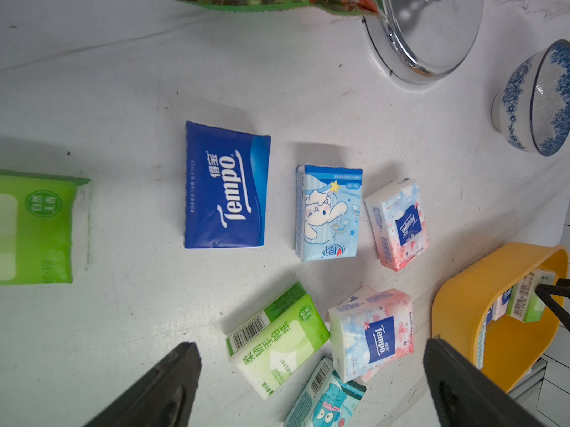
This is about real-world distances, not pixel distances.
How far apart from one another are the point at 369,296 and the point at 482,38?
325mm

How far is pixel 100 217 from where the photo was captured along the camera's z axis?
16.0cm

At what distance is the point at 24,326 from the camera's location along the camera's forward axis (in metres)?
0.154

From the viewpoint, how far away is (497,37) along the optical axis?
288 millimetres

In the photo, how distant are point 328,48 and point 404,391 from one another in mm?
413

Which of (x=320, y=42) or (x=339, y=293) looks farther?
(x=339, y=293)

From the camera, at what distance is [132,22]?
0.151 metres

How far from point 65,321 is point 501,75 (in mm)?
514

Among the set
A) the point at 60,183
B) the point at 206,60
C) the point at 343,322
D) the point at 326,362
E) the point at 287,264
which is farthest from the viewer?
the point at 326,362

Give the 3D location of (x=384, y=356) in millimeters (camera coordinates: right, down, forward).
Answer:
(88, 117, 204)

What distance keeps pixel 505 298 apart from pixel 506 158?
20.2 cm

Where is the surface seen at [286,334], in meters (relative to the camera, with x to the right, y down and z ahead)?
(0.002, 0.092, 0.194)

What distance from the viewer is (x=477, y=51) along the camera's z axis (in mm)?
277

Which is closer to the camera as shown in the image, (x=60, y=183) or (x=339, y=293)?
(x=60, y=183)

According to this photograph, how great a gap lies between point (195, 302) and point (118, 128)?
123mm

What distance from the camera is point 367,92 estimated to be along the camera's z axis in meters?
0.223

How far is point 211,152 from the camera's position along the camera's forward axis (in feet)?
0.499

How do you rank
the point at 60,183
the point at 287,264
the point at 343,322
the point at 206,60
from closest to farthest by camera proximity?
1. the point at 60,183
2. the point at 206,60
3. the point at 343,322
4. the point at 287,264

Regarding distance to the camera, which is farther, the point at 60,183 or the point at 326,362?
the point at 326,362

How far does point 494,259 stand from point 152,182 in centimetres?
43.1

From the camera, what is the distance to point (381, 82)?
227 mm

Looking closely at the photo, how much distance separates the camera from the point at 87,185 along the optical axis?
148 millimetres

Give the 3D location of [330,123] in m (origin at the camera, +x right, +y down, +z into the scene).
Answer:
(0.042, -0.075, 0.212)
